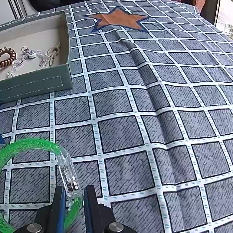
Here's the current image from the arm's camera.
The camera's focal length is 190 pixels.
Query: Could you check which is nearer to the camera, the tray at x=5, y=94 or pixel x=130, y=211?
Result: pixel x=130, y=211
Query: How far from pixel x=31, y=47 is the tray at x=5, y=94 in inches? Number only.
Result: 5.3
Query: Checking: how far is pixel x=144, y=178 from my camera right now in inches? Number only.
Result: 5.7
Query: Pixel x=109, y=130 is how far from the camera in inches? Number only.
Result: 6.9
